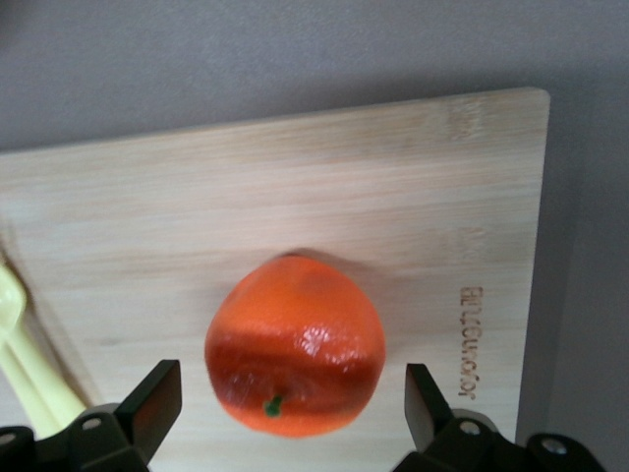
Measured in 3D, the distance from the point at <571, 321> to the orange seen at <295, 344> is fifteen centimetres.
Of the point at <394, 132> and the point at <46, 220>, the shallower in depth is the point at <394, 132>.
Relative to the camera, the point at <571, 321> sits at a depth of nineteen centimetres.
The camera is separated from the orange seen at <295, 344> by fourteen centimetres.
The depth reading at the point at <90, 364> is twenty-two centimetres.
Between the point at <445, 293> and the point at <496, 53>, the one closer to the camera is the point at <496, 53>.
